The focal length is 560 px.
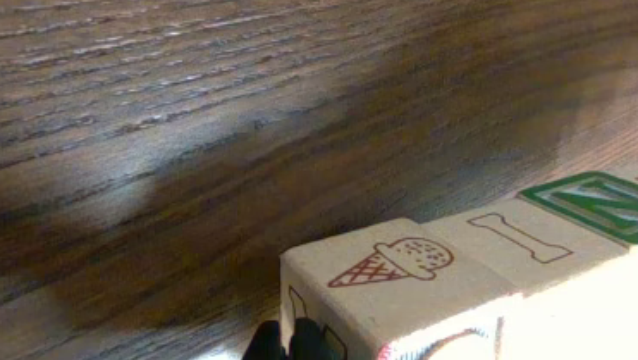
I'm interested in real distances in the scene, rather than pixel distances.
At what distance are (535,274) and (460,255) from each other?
0.01 metres

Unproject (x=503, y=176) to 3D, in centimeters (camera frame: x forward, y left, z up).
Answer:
(15.6, -5.0, 0.1)

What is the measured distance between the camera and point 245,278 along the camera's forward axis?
0.10 metres

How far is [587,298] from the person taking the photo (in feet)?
0.34

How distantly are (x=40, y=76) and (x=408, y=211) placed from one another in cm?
8.6

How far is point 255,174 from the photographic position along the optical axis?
0.09 meters

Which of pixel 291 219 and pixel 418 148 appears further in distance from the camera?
pixel 418 148

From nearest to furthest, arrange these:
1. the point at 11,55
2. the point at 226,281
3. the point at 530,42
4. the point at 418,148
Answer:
the point at 11,55
the point at 226,281
the point at 418,148
the point at 530,42

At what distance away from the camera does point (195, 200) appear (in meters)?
0.09

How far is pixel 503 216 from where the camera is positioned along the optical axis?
119 mm

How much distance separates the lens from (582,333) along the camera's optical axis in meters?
0.11

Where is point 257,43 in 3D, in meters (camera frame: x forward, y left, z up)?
(0.087, 0.010, 0.021)

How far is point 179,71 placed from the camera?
0.258 feet

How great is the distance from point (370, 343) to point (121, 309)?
0.04 metres

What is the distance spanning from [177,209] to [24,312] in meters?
0.03

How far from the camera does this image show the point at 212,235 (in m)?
0.09

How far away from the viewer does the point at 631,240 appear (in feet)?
0.36

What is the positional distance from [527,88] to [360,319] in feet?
0.31

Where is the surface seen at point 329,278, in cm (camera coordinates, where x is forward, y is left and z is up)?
(9.5, -0.2, -1.6)

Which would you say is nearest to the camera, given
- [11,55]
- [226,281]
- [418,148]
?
[11,55]

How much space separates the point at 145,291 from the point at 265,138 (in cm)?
3.1

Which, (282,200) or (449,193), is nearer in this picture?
(282,200)

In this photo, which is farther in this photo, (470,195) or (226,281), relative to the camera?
(470,195)
